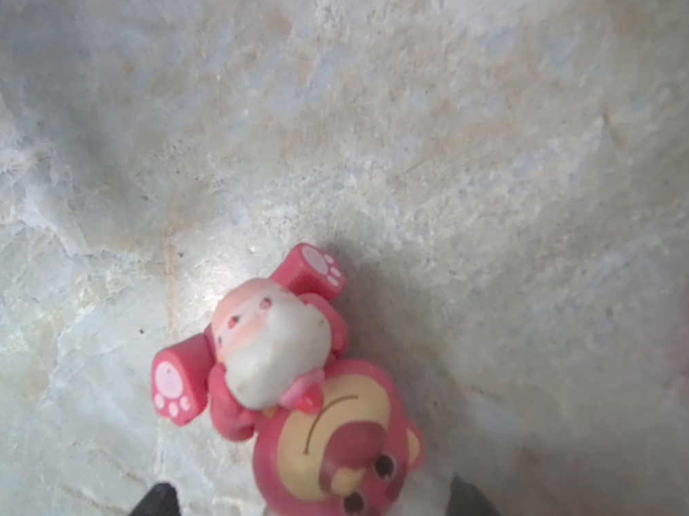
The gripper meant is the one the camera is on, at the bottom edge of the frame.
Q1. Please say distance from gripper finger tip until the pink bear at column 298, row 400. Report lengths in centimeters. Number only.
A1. 2.5

